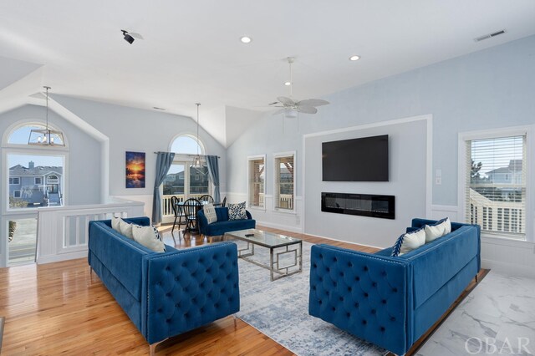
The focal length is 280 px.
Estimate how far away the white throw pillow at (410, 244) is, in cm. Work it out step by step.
Edges: (392, 248), (425, 234)
Real size ≈ 32.0 cm
Size in pixels = √((425 - 392)² + (248 - 234)²) = 36 px
Distance = focal length · real size / size in pixels = 280 · 32.0 / 36 = 248.9 cm
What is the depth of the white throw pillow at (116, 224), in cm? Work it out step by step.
Edges: (117, 216), (116, 231)
Real size ≈ 17.6 cm
Size in pixels = √((117 - 116)² + (231 - 216)²) = 15 px
Distance = focal length · real size / size in pixels = 280 · 17.6 / 15 = 328.5 cm
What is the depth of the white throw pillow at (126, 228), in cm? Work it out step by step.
Edges: (120, 219), (132, 238)
Real size ≈ 24.6 cm
Size in pixels = √((132 - 120)² + (238 - 219)²) = 22 px
Distance = focal length · real size / size in pixels = 280 · 24.6 / 22 = 313.1 cm
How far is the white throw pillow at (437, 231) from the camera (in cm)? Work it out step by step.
Edges: (425, 234), (451, 225)
Real size ≈ 27.7 cm
Size in pixels = √((451 - 425)² + (234 - 225)²) = 28 px
Distance = focal length · real size / size in pixels = 280 · 27.7 / 28 = 277.0 cm
